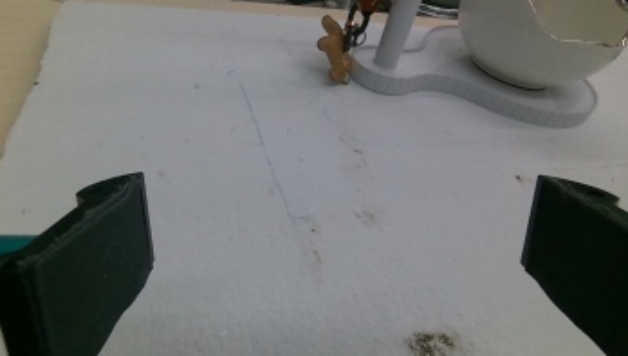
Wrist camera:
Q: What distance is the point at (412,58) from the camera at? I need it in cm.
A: 35.2 cm
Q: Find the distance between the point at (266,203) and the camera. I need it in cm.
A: 21.0 cm
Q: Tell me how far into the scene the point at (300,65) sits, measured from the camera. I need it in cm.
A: 32.8 cm
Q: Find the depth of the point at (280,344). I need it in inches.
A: 6.2 in
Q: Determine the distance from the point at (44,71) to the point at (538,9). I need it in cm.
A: 42.5 cm
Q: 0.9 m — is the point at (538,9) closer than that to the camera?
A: yep
